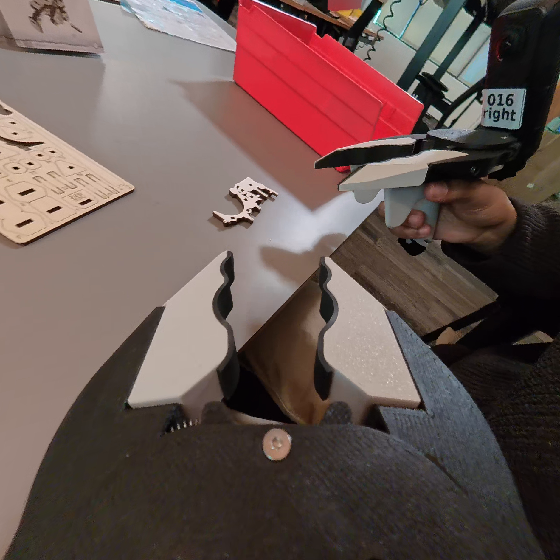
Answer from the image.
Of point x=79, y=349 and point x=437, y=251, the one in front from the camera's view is point x=79, y=349.
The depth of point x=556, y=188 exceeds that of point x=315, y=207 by 280.7 centimeters.
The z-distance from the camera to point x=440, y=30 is 118.6 centimeters.
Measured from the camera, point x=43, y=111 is 22.0 centimeters away.
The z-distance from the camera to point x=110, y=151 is 22.4 centimeters.
